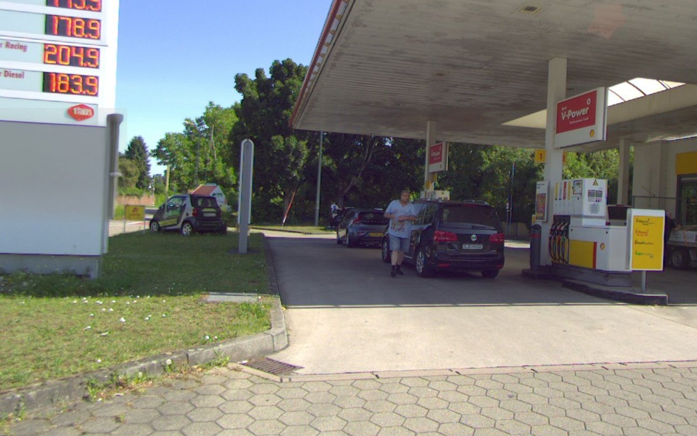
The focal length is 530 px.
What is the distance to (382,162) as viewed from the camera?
133 feet

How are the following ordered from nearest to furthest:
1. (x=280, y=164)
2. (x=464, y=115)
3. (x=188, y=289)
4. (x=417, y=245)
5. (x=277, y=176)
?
1. (x=188, y=289)
2. (x=417, y=245)
3. (x=464, y=115)
4. (x=280, y=164)
5. (x=277, y=176)

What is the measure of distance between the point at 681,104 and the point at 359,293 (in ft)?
44.3

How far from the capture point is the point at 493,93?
15922 millimetres

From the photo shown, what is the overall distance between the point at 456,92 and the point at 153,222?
11945 millimetres

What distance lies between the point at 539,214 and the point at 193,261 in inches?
291

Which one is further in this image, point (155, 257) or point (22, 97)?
point (155, 257)

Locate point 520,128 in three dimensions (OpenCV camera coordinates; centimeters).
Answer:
(732, -365, 2216)

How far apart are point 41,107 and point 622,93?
700 inches

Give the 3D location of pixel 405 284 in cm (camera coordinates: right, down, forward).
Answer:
(105, 115, 959)

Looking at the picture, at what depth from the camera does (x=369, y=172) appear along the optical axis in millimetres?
40272

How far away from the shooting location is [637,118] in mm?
18483

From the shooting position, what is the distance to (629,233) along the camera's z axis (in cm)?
876

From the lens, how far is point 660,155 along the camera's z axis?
21234mm

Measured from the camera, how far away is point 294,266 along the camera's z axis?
1136cm

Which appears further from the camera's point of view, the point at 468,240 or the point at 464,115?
the point at 464,115

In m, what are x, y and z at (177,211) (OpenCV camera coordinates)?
(-6.05, -0.22, 19.21)

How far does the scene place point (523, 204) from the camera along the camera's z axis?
3384 cm

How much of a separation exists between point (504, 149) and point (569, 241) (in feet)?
86.2

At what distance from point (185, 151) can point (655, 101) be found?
47.7 meters

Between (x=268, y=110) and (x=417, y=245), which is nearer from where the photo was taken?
(x=417, y=245)

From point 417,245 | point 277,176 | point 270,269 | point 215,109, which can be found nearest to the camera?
point 270,269

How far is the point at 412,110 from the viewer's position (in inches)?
771
